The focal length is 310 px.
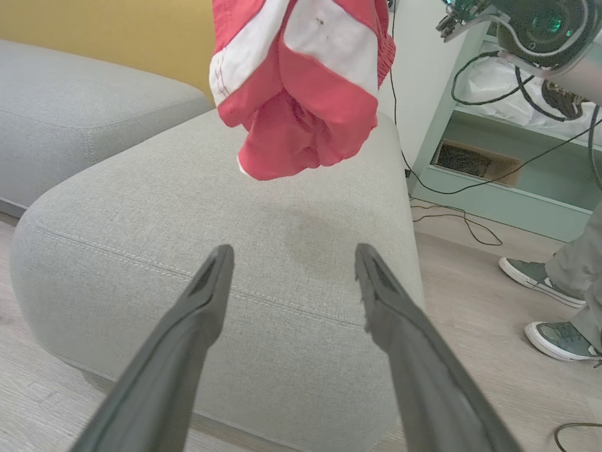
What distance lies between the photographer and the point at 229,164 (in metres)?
0.509

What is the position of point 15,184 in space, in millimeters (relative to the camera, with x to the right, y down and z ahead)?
(-656, -94, 679)

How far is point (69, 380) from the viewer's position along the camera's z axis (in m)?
0.533

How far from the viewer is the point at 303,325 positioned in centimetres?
33.2

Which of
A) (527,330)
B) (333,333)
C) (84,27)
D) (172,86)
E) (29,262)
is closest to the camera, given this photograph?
(333,333)

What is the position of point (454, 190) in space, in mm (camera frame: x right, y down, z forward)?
(721, -167, 1429)

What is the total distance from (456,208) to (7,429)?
1.620m

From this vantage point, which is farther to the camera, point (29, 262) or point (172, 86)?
point (172, 86)

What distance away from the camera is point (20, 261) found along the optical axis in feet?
1.258

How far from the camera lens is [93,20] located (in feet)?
3.467

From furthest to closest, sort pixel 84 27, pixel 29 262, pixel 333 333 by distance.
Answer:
pixel 84 27
pixel 29 262
pixel 333 333

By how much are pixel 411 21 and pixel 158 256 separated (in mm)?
1353

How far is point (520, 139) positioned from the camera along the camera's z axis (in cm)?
131.7

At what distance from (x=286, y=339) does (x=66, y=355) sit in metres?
0.348

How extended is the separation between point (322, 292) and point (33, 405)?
532 mm

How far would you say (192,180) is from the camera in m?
0.452

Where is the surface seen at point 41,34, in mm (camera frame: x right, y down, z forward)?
(-1026, -755, 1134)

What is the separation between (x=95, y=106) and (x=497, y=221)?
5.296 feet

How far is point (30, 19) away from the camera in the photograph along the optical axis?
111.5cm

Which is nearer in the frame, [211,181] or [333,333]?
[333,333]

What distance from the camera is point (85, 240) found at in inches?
14.09

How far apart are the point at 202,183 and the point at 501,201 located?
1.437 meters

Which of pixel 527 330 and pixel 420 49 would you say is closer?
pixel 527 330
